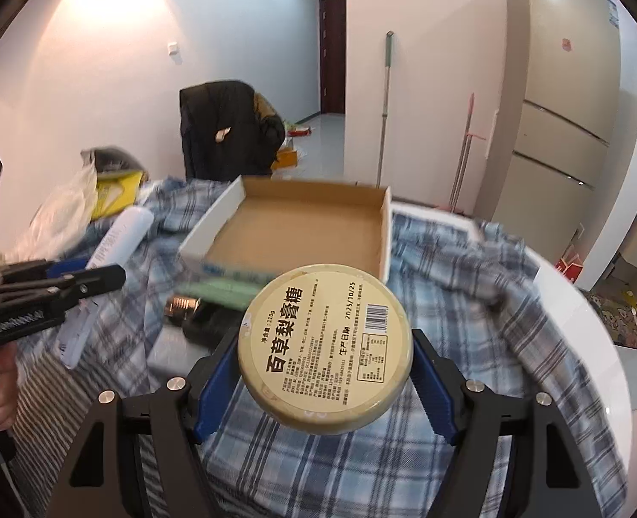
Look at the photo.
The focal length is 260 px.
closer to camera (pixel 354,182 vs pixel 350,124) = Pixel 350,124.
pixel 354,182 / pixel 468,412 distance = 1.84 metres.
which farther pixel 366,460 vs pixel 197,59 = Pixel 197,59.
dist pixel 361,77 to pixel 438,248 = 1.46 metres.
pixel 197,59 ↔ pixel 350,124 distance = 1.43 metres.
